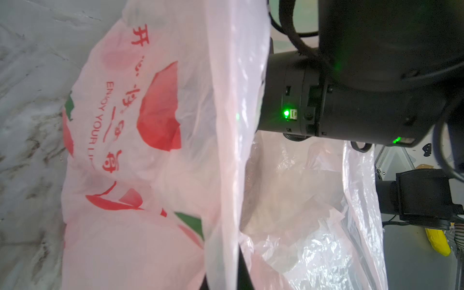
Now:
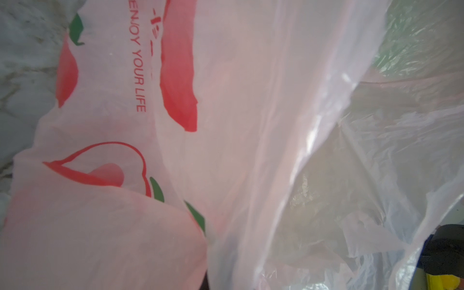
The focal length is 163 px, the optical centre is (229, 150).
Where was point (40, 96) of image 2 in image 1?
out of view
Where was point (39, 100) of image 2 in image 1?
out of view
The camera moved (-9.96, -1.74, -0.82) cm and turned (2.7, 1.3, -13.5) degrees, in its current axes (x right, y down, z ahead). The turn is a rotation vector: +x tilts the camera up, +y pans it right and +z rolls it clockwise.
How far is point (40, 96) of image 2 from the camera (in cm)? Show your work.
In image 1: out of view, so can't triangulate
Depth ≈ 13.0 cm
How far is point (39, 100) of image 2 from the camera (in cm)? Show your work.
In image 1: out of view, so can't triangulate
Depth ≈ 12.9 cm
